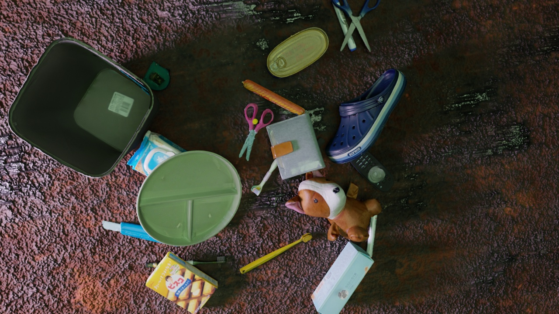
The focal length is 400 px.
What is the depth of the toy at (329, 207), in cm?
90.5
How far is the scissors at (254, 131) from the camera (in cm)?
92.0
